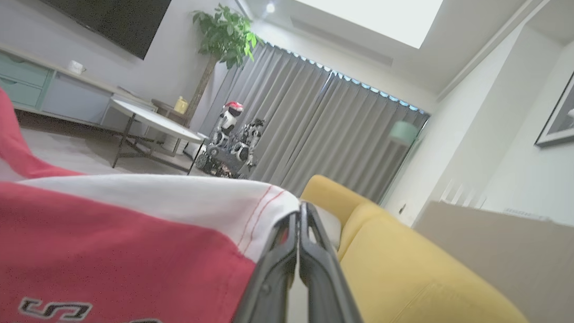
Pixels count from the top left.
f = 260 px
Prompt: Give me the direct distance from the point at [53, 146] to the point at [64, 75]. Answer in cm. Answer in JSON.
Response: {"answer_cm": 55.7}

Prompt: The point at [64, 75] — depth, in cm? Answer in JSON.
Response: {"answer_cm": 200.2}

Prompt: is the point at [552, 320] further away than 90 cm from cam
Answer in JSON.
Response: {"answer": false}

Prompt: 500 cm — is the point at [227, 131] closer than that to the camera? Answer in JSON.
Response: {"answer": true}

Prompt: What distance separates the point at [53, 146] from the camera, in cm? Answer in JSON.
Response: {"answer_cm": 185.3}

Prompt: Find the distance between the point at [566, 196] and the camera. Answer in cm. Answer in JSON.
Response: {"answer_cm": 93.1}

